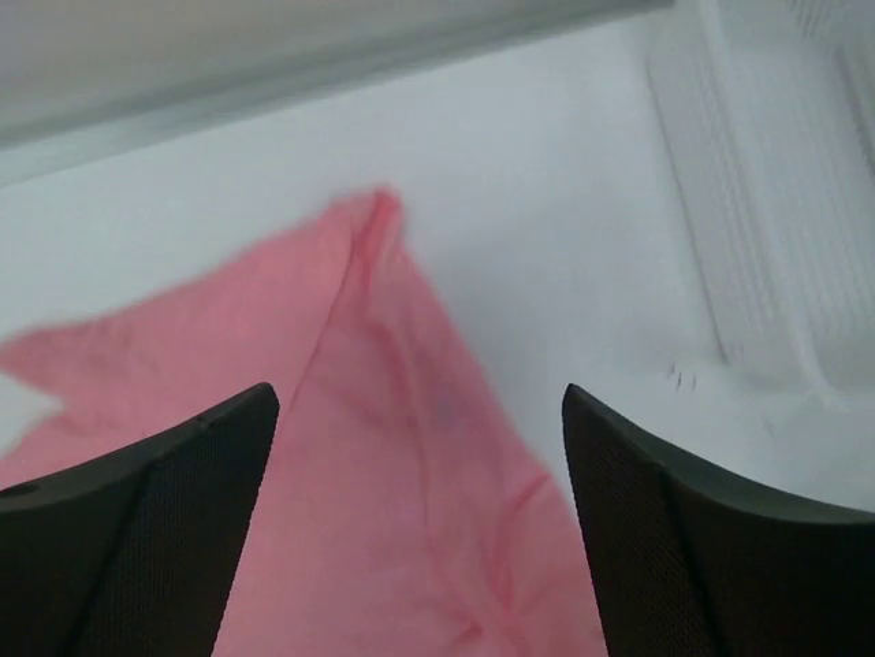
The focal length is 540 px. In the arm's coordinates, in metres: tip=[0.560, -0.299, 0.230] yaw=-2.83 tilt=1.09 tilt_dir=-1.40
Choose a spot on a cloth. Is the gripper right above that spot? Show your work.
Cloth: at (412, 533)
Spot straight below the gripper: (345, 417)
Offset right in the image ≈ 0.045 m
Offset up in the image ≈ -0.072 m
Image right, in the arm's axes = (cos(yaw), sin(yaw)) = (cos(-2.83), sin(-2.83)) = (-0.952, -0.307)
Image up, in the arm's axes = (-sin(yaw), cos(yaw)) = (0.307, -0.952)
Move = offset right × image right + offset up × image up = 0.045 × (-0.952, -0.307) + (-0.072) × (0.307, -0.952) = (-0.065, 0.055) m
Goal = tip + move = (0.560, -0.299) + (-0.065, 0.055) = (0.495, -0.244) m
Distance to move = √((-0.065)² + 0.055²) = 0.085 m
Lined up (within 0.02 m)? 0.085 ≥ 0.02, so no
